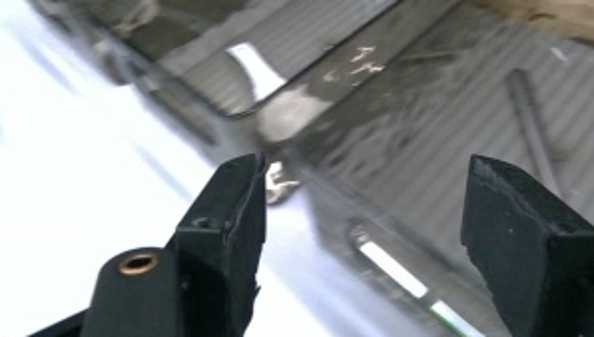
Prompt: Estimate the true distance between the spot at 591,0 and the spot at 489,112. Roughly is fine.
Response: 12 cm

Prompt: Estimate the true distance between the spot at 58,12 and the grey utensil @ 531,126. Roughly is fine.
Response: 35 cm

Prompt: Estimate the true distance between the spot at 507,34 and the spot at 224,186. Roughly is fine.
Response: 29 cm

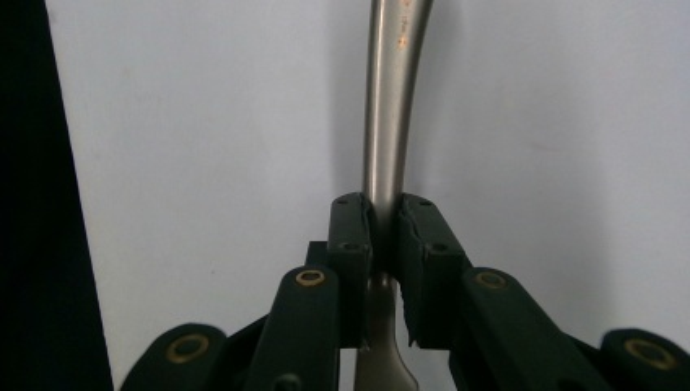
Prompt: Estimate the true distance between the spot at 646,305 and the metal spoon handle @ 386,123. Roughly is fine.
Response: 12 cm

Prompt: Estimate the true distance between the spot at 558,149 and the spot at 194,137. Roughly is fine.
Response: 13 cm

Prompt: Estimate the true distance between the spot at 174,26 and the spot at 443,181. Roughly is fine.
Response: 11 cm

